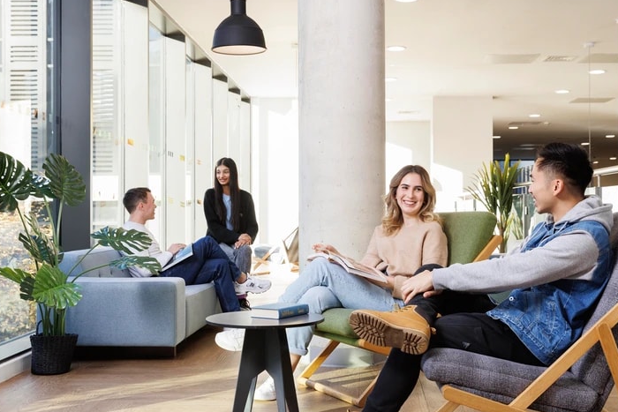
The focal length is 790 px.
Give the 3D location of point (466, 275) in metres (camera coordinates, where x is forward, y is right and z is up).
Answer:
(2.78, 0.56, -0.25)

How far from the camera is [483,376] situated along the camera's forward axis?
8.68 feet

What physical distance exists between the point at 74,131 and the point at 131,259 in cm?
149

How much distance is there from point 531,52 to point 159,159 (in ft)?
16.1

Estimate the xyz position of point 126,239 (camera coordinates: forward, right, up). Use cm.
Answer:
(487, -111, -21)

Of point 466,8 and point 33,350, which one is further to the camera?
point 466,8

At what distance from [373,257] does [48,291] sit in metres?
1.75

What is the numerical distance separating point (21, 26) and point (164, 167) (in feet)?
12.2

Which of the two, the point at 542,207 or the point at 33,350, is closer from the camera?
the point at 542,207

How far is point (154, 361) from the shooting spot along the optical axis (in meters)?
4.97

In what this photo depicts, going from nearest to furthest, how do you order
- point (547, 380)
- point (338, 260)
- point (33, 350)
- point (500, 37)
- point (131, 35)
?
point (547, 380)
point (338, 260)
point (33, 350)
point (131, 35)
point (500, 37)

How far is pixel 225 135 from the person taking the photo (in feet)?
42.1

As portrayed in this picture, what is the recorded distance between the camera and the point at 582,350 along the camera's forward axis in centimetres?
256

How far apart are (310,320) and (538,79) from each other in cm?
986

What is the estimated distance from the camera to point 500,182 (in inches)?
321

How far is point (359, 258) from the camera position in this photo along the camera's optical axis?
4625 mm

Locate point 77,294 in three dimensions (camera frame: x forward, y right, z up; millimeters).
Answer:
(4317, -1250, -477)

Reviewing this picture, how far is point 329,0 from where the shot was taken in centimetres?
473

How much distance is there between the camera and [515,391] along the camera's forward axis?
265cm

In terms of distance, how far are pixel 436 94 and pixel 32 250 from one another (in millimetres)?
10077

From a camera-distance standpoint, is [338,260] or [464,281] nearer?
[464,281]

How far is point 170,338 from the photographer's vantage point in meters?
4.93

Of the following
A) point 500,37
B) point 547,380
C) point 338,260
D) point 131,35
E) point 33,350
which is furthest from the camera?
point 500,37
